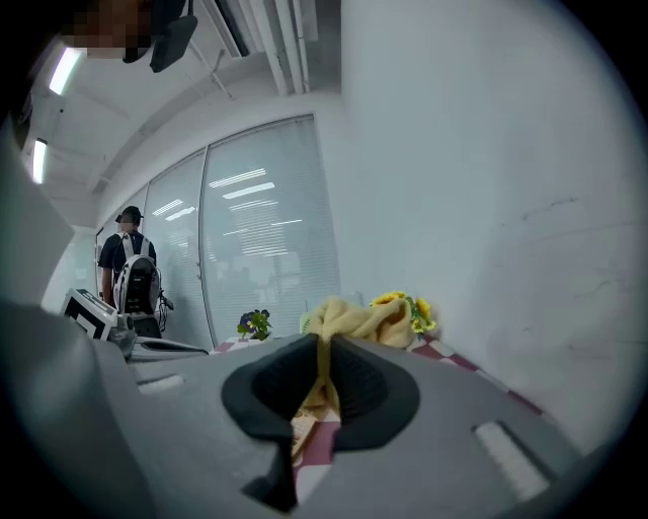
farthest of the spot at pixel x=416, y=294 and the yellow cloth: the spot at pixel x=416, y=294
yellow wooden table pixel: yellow wooden table not found
